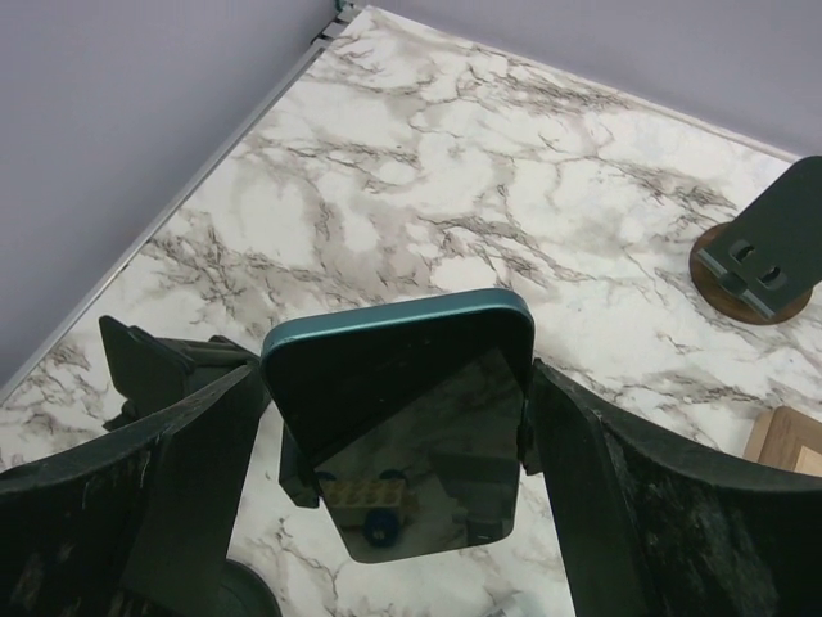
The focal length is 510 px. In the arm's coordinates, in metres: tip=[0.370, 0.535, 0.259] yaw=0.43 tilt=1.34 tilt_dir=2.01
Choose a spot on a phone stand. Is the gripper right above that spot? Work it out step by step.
Phone stand: at (754, 264)
Where the gripper would land: (393, 378)
Offset right in the image ≈ 0.245 m
Offset up in the image ≈ 0.140 m
Image right, in the arm's axes = (cos(yaw), sin(yaw)) = (cos(0.43), sin(0.43)) = (0.909, 0.417)
Image up, in the arm's axes = (-sin(yaw), cos(yaw)) = (-0.417, 0.909)
Move = offset right · image right + offset up · image up = 0.245 · (0.909, 0.417) + 0.140 · (-0.417, 0.909) = (0.164, 0.229) m
Goal = tip + move = (0.370, 0.535) + (0.164, 0.229) = (0.534, 0.764) m
Length of the move = √(0.164² + 0.229²) = 0.282 m
Lined up (within 0.02 m)? 0.282 ≥ 0.02, so no
